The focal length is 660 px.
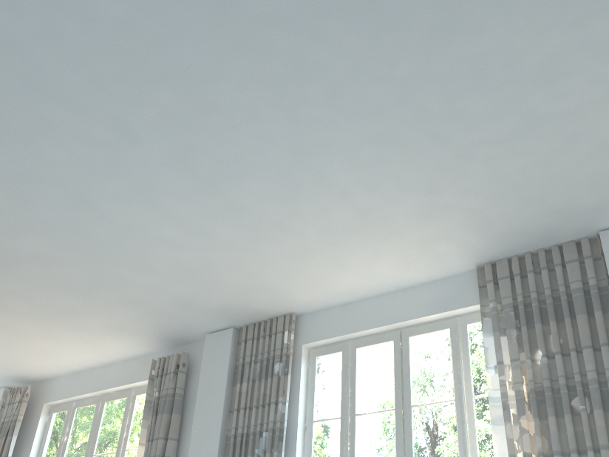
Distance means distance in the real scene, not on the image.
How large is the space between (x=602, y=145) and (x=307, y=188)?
1.94 metres

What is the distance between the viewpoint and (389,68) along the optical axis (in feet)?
11.8

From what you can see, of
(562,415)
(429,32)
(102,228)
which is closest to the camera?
(429,32)

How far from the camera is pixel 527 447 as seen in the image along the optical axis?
4446mm

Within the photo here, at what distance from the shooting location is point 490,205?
15.3 ft

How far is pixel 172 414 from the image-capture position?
21.4ft

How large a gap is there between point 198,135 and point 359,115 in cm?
104

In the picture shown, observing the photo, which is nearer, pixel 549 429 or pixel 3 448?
pixel 549 429

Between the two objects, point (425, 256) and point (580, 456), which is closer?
point (580, 456)

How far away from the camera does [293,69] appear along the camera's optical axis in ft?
12.0

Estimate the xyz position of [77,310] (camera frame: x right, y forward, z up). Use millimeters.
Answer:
(-2250, 6557, -811)

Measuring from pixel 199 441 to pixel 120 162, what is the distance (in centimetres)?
303

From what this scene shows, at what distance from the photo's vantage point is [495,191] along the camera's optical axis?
14.8 ft

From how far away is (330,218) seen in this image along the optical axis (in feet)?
16.1

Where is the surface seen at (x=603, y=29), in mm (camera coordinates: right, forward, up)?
(1519, 3296, 1012)

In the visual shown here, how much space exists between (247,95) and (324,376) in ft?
10.1

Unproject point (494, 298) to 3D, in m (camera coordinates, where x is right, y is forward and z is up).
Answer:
(1.50, 5.14, -0.55)

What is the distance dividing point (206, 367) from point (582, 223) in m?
3.83

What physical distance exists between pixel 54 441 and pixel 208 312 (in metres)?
3.06

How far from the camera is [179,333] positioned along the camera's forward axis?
6914mm

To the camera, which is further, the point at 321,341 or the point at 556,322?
the point at 321,341

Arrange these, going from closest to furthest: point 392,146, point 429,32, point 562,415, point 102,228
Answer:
point 429,32
point 392,146
point 562,415
point 102,228

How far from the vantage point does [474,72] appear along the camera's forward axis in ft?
11.8
